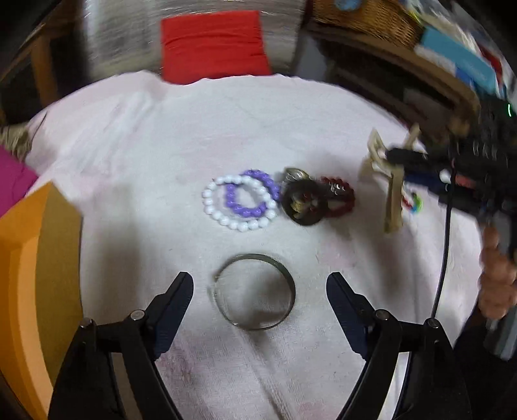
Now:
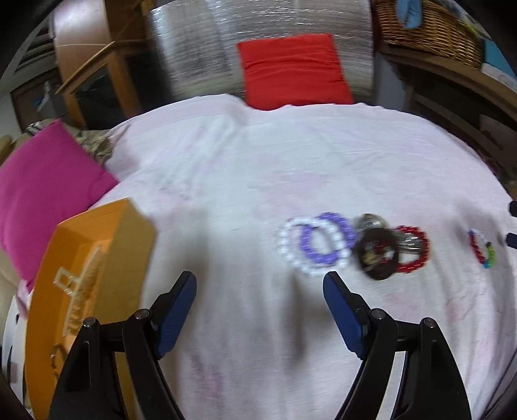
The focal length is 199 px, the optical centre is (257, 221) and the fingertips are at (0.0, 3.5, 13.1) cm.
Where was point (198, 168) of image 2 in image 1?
[117, 145]
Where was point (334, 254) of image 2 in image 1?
[261, 207]
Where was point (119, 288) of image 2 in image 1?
[59, 282]
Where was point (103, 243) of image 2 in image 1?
[32, 241]
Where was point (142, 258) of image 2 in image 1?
[74, 247]
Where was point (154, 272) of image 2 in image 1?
[87, 258]
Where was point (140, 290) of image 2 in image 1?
[78, 279]
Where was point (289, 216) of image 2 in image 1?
[213, 177]
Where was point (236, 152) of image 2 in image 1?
[154, 125]
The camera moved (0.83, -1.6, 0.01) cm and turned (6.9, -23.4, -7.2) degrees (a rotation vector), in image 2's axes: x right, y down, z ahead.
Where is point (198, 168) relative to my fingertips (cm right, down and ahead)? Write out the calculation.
In image 1: (117, 145)
Lens distortion: too large to triangulate
Estimated depth ≈ 32.2 cm
Right of the camera ≈ -10.2 cm
Down from the camera ≈ -9.1 cm
Offset = (right, down, depth) - fingertips = (-10.2, -9.1, 32.2) - (0.0, 3.5, 13.1) = (-10.2, -12.6, 19.1) cm
If I closed now, would that point be between the fingertips? no
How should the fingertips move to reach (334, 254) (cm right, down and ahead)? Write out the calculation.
In image 1: (261, 207)
Lens distortion: too large to triangulate
Estimated depth ≈ 17.0 cm
Right of the camera ≈ 7.0 cm
Down from the camera ≈ 3.0 cm
Offset = (right, down, depth) - fingertips = (7.0, 3.0, 17.0) - (0.0, 3.5, 13.1) = (7.0, -0.5, 3.9) cm
If I closed now, would that point be between the fingertips? no
